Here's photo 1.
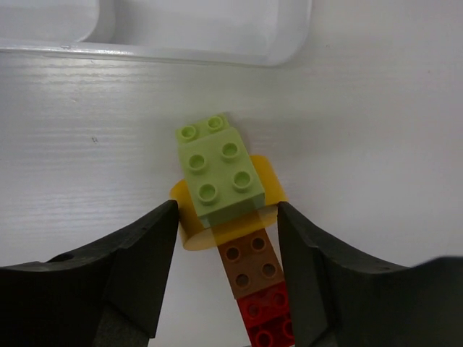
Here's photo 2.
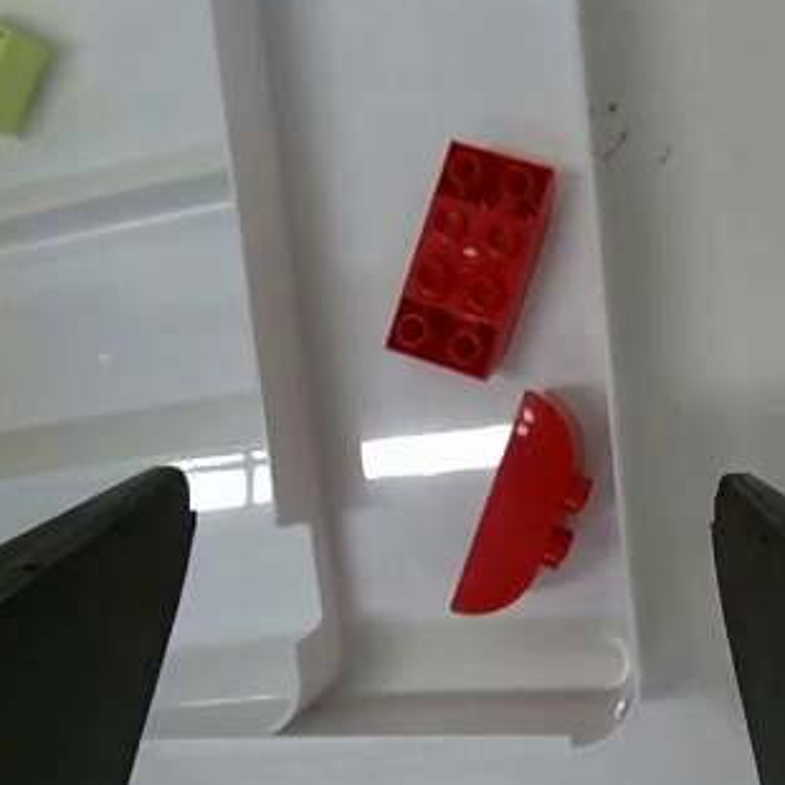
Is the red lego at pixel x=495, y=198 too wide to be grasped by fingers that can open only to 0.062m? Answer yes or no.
No

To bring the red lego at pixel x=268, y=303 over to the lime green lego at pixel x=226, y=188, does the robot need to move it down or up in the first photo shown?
up

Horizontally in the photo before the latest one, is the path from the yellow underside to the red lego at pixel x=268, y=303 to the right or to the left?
right

